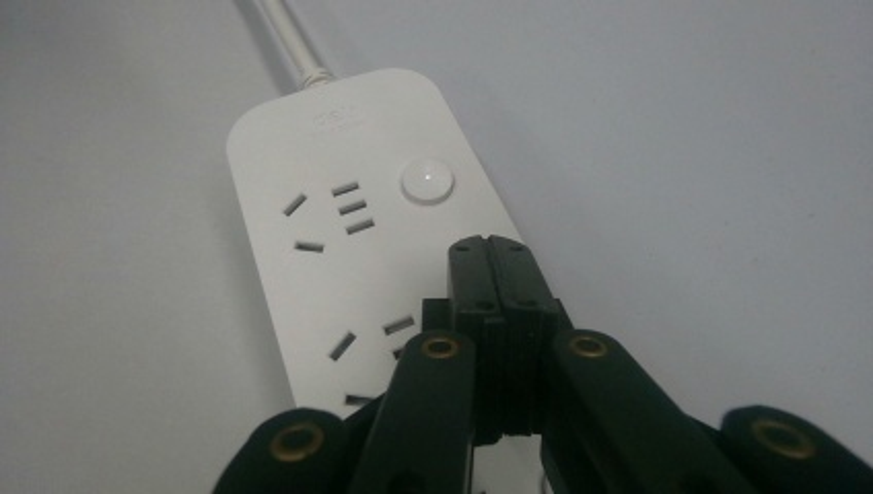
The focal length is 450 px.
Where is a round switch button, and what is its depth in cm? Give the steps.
Location: (427, 182)
Endpoints: (400, 182), (454, 182)
Size in the image = 454 - 400 = 54 px
Real size ~ 1.5 cm
Distance = focal length * real size / size in the image = 450 * 1.5 / 54 = 12.5 cm
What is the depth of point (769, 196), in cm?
16.6
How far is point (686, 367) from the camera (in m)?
0.139
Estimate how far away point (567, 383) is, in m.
0.065
